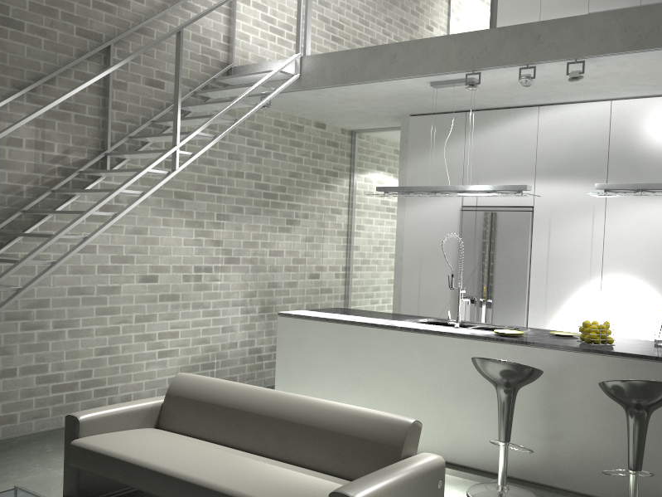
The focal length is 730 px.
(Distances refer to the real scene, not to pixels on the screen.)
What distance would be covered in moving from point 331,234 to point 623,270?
3.51m

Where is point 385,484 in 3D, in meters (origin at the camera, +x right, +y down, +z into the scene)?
(0.25, 1.06, 3.27)

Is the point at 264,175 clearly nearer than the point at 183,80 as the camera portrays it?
No

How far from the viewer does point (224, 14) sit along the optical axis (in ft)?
23.9

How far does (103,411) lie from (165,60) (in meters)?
3.55

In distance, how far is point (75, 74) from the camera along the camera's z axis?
599 centimetres

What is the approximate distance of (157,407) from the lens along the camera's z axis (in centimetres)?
469

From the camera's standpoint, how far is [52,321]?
5.89 meters

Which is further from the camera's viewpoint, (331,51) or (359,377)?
(331,51)

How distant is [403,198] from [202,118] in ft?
8.46

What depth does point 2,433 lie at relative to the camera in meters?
5.57

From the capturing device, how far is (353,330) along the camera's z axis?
5925mm

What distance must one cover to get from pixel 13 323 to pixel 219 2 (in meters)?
2.99

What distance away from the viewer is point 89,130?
20.1 feet

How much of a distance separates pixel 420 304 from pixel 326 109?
7.45ft

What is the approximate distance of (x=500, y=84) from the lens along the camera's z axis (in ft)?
20.5

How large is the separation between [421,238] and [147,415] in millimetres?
3935

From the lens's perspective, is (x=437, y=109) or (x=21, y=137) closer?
(x=21, y=137)

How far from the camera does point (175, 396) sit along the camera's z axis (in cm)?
467

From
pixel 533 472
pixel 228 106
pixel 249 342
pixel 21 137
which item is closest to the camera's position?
pixel 533 472

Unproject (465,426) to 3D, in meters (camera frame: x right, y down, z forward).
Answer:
(0.98, 1.29, 5.32)

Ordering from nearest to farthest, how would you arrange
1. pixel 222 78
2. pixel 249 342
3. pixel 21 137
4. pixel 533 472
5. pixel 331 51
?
pixel 533 472 < pixel 21 137 < pixel 222 78 < pixel 249 342 < pixel 331 51

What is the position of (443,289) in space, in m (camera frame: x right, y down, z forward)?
(1.16, 0.43, 7.57)
